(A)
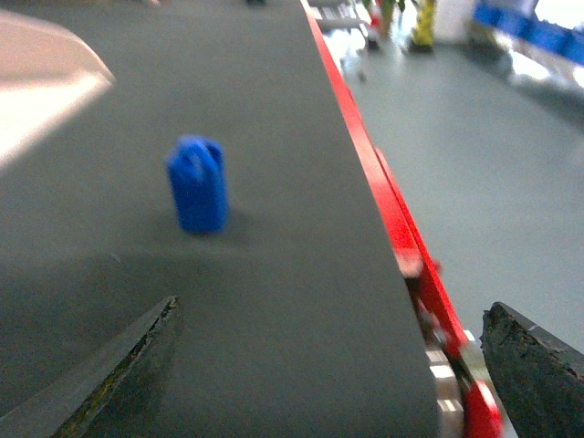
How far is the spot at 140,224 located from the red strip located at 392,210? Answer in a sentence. The distance of the spot at 140,224 from the red strip located at 392,210 is about 29.7 cm.
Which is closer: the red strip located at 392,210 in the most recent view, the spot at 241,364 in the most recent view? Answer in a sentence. In the comparison between the red strip located at 392,210 in the most recent view and the spot at 241,364 in the most recent view, the closer to the camera is the spot at 241,364 in the most recent view.
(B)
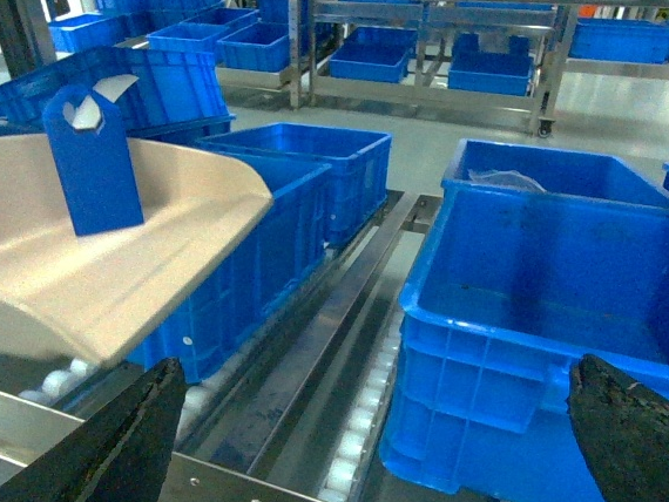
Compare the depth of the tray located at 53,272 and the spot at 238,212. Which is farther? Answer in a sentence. Between the tray located at 53,272 and the spot at 238,212, the object deeper in the scene is the spot at 238,212.
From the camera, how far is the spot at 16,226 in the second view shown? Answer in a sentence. Along the camera's viewing axis, the spot at 16,226 in the second view shown is 36.8 cm out.
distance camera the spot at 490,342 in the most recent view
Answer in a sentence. Looking through the camera, the spot at 490,342 in the most recent view is about 32.4 cm away.
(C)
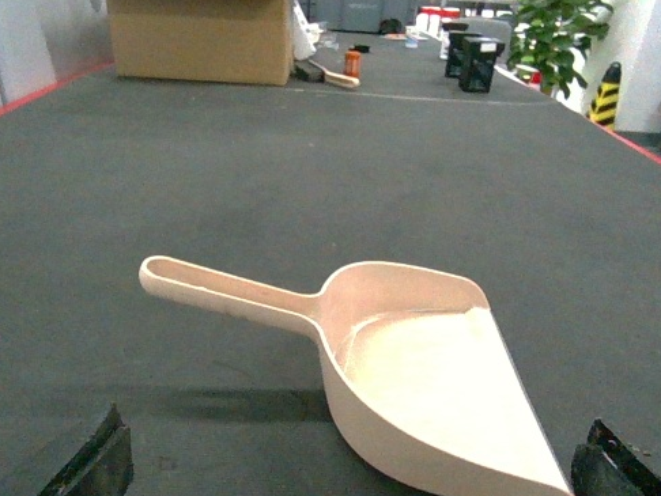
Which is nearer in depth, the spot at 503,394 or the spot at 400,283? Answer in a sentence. Between the spot at 400,283 and the spot at 503,394, the nearer to the camera turns out to be the spot at 503,394.
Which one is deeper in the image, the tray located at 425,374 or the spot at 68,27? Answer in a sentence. Comparing the tray located at 425,374 and the spot at 68,27, the more distant object is the spot at 68,27.
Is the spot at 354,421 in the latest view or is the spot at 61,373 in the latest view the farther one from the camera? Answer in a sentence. Of the spot at 354,421 in the latest view and the spot at 61,373 in the latest view, the more remote from the camera is the spot at 61,373 in the latest view.
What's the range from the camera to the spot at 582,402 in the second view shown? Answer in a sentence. Measured from the camera, the spot at 582,402 in the second view shown is 9.3 cm away.
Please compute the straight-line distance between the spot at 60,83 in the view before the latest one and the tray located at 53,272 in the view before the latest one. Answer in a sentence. The direct distance between the spot at 60,83 in the view before the latest one and the tray located at 53,272 in the view before the latest one works out to 74.2 cm.
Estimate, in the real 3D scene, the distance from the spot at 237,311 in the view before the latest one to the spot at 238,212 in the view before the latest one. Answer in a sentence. In the real scene, the spot at 237,311 in the view before the latest one and the spot at 238,212 in the view before the latest one are separated by 16.6 cm, point to point.
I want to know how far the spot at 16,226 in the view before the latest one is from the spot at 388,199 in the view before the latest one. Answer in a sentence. The spot at 388,199 in the view before the latest one lies at a distance from the spot at 16,226 in the view before the latest one of about 89.6 cm.
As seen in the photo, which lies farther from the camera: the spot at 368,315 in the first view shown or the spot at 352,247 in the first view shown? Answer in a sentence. Between the spot at 352,247 in the first view shown and the spot at 368,315 in the first view shown, the one that lies farther from the camera is the spot at 352,247 in the first view shown.
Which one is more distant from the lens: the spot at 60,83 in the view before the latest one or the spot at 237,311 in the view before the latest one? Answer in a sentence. Of the spot at 60,83 in the view before the latest one and the spot at 237,311 in the view before the latest one, the camera is farther from the spot at 60,83 in the view before the latest one.
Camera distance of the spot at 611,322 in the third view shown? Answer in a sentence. The camera is separated from the spot at 611,322 in the third view shown by 51.8 cm.
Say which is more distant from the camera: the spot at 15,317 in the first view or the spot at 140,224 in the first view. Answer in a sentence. Seen from the camera, of the spot at 15,317 in the first view and the spot at 140,224 in the first view the further one is the spot at 140,224 in the first view.
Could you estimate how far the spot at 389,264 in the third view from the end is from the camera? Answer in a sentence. The z-distance from the camera to the spot at 389,264 in the third view from the end is 37.1 cm.
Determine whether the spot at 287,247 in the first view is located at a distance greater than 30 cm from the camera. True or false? True
